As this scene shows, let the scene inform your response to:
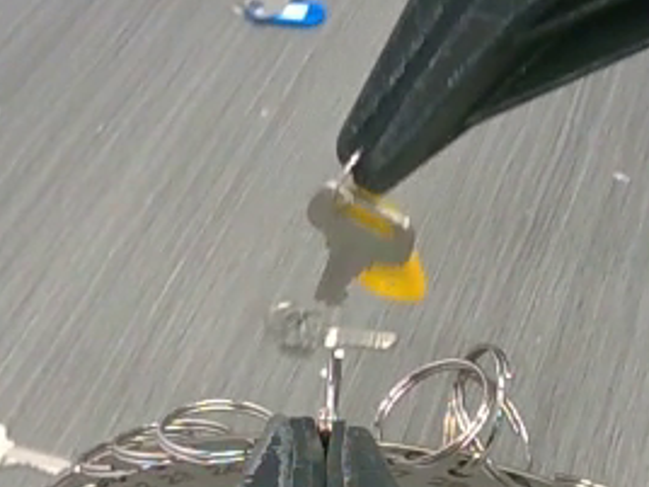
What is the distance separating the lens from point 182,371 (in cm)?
42.7

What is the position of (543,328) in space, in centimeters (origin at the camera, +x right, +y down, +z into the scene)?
(9.9, 3.9, 42.8)

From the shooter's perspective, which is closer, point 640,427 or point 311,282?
point 640,427

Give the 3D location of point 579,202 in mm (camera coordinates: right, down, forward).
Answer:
(127, -20, 474)

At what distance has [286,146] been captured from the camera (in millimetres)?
513

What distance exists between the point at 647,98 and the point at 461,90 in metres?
0.371

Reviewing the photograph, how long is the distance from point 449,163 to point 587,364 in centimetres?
13.6

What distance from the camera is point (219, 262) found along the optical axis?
18.35 inches

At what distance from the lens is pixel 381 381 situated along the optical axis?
0.416m

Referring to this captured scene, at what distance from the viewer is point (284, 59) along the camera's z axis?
21.95 inches

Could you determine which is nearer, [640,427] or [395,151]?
[395,151]

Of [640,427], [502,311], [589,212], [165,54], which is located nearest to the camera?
[640,427]

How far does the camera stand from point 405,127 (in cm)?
18.4

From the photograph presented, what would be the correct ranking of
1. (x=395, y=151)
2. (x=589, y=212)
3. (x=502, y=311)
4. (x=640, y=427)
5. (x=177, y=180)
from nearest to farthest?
1. (x=395, y=151)
2. (x=640, y=427)
3. (x=502, y=311)
4. (x=589, y=212)
5. (x=177, y=180)

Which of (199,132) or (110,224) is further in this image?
(199,132)

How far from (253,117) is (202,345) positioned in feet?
0.488

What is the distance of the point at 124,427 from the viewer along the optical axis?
41.1 centimetres

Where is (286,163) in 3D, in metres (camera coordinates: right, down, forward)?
(-0.020, -0.041, 0.505)

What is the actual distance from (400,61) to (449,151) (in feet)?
1.059

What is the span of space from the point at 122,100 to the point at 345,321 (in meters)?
0.200

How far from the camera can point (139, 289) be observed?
45.9 centimetres

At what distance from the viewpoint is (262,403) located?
1.359 feet

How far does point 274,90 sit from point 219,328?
16.1 centimetres
